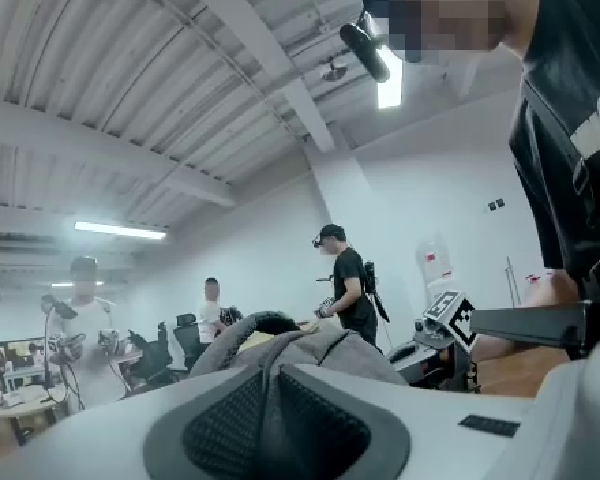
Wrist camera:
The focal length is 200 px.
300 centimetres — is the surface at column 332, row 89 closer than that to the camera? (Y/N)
Y
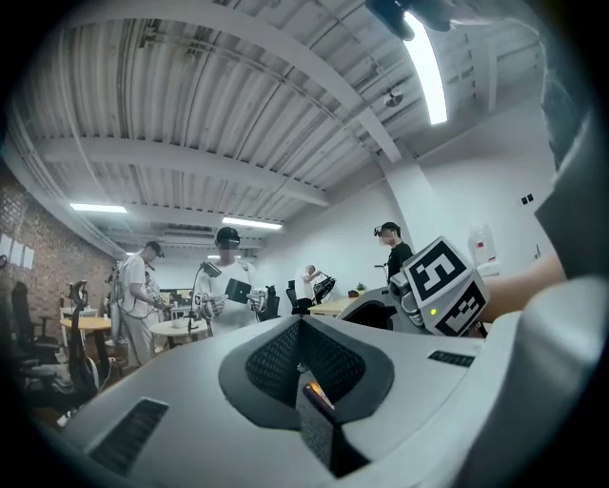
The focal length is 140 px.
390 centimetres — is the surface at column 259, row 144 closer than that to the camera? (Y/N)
Y
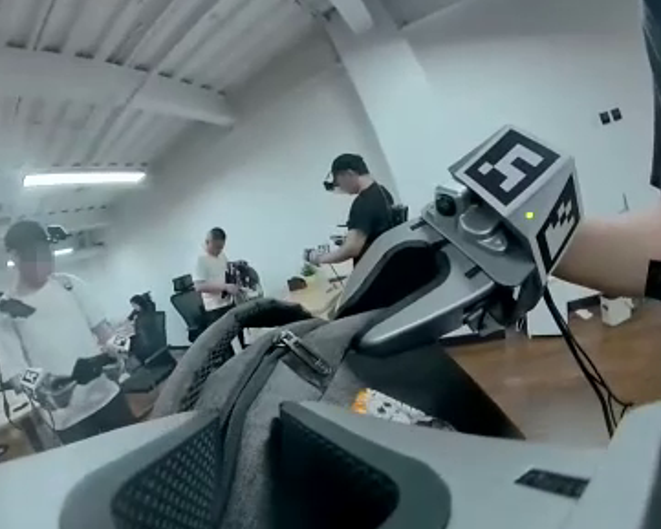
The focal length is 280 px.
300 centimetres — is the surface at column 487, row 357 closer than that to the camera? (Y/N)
Y
